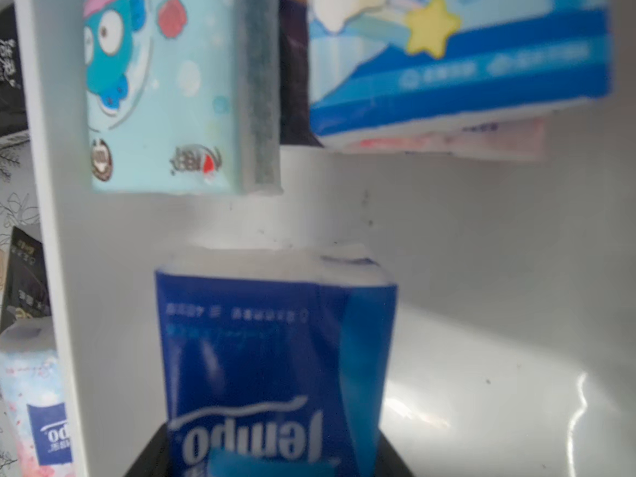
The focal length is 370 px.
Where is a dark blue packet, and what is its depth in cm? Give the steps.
Position in the image: (276, 354)
Edge pixels: (166, 404), (381, 404)
Size in the image = 381 - 166 = 215 px
Physical size: about 4.1 cm
Distance from the camera = focal length * physical size / size in the image = 370 * 4.1 / 215 = 7.1 cm
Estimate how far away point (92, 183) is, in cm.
10.6
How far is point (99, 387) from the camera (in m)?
0.113
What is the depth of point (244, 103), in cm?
8.3
